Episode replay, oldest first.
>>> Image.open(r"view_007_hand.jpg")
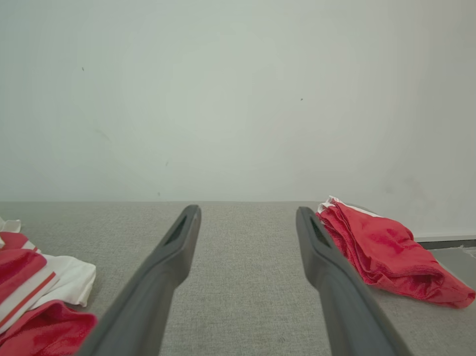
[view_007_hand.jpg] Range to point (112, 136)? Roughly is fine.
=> about 67 cm
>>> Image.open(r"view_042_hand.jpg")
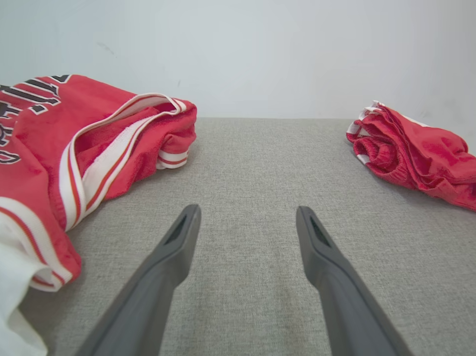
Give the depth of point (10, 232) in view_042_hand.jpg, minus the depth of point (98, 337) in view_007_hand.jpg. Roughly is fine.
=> 8 cm
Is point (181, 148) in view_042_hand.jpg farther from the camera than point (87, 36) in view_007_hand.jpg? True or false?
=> false
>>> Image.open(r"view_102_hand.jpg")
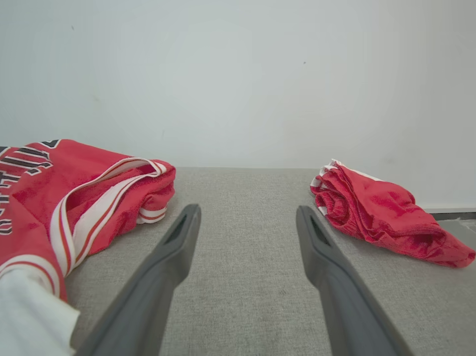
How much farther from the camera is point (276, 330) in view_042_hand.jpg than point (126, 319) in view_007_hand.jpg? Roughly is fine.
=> 8 cm
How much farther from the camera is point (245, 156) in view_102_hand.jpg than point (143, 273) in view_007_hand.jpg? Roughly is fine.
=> 67 cm
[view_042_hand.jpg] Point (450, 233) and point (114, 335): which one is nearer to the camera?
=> point (114, 335)
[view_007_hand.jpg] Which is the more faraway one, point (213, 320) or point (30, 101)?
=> point (30, 101)
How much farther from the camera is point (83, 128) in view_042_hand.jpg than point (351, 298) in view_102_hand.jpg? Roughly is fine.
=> 15 cm
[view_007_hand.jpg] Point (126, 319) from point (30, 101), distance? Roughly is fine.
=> about 79 cm
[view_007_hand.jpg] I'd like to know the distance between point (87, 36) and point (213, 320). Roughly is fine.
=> about 68 cm
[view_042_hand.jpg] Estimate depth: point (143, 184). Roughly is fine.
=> about 23 cm
